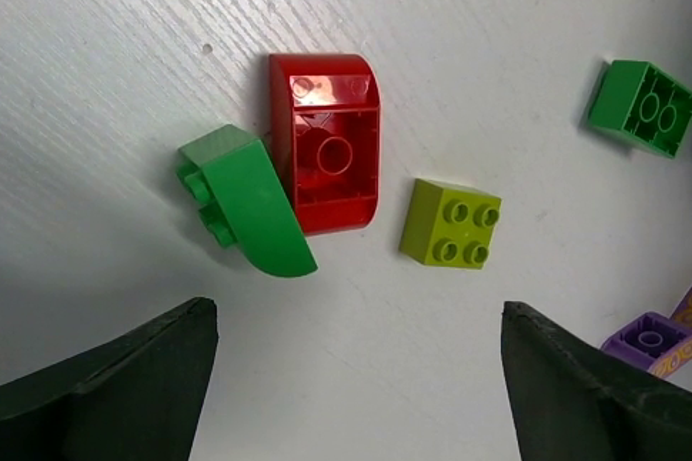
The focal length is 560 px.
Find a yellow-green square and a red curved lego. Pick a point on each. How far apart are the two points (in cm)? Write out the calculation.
Yellow-green square: pixel (451, 221), depth ≈ 21.7 cm
Red curved lego: pixel (326, 142), depth ≈ 18.2 cm
Offset across the image ≈ 5.1 cm
Depth offset = 21.7 - 18.2 = 3.5 cm
Distance = √(offset across the image² + depth offset²) = √(5.1² + 3.5²) = 6.2 cm
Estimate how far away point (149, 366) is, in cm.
10.6
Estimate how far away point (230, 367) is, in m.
0.21
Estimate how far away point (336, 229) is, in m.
0.20
